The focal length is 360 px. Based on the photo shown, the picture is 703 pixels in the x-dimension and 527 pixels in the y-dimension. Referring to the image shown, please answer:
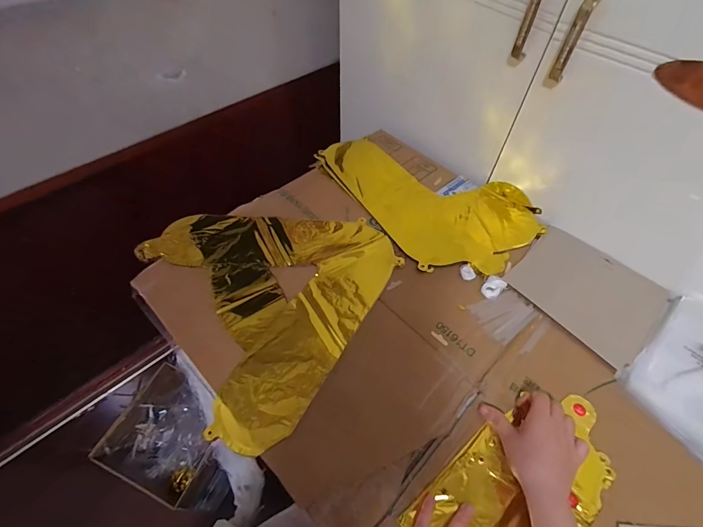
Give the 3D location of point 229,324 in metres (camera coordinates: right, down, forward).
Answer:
(-0.174, 0.086, 0.508)

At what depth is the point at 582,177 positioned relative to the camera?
0.58m

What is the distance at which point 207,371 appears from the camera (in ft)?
2.21

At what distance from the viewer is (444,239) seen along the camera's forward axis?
23.84 inches

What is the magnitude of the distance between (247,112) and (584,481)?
97.2 centimetres

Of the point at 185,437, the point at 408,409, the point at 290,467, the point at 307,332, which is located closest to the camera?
the point at 290,467

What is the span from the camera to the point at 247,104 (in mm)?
902

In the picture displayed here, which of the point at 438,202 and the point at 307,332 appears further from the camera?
the point at 438,202

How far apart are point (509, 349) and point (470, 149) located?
0.39m

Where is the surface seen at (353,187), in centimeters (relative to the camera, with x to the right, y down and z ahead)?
(0.3, -14.4, 67.5)

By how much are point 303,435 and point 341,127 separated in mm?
818

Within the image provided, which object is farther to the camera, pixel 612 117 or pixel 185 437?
pixel 185 437

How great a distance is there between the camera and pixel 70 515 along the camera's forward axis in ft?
3.86

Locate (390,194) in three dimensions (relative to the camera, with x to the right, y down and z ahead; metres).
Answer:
(0.073, -0.131, 0.674)

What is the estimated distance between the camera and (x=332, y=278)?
550mm

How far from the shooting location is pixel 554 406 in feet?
1.41

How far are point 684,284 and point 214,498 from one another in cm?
117.7

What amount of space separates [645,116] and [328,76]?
0.76 metres

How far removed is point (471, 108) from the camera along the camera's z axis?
0.65 metres

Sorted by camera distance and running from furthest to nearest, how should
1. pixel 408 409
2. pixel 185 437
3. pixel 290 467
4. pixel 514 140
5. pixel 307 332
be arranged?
pixel 185 437
pixel 514 140
pixel 307 332
pixel 408 409
pixel 290 467

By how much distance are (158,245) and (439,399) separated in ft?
1.64

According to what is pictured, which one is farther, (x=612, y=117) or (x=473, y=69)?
(x=473, y=69)

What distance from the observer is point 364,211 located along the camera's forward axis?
2.099 ft
